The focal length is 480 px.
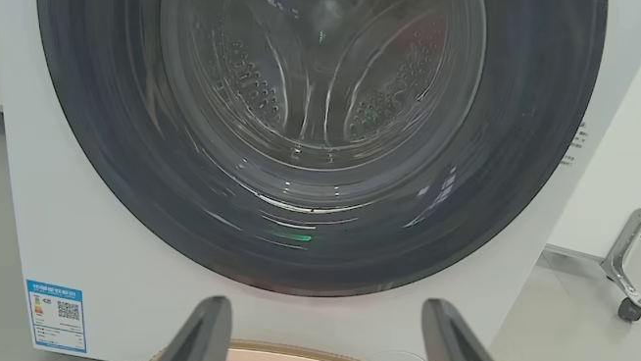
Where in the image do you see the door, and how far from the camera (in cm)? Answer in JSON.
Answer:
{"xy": [119, 135], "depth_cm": 47.6}

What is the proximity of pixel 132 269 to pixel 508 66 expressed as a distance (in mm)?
451

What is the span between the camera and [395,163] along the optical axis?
1.710ft

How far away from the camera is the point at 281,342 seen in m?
0.590

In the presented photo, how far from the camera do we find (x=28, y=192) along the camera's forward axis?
524 millimetres

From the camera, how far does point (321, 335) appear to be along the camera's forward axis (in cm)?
58.5

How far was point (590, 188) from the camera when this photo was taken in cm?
115.1

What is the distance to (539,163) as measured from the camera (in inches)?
17.74

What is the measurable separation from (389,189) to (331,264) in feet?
0.326

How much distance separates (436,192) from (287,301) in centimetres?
22.3

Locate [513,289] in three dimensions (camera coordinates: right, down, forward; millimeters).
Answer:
(235, 132, 558)

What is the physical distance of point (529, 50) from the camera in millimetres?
428

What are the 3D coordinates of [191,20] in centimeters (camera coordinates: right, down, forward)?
(-12.0, -14.9, 48.7)

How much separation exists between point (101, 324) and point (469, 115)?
49.8 centimetres

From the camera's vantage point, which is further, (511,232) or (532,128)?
(511,232)

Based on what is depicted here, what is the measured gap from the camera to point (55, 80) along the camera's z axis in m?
0.455
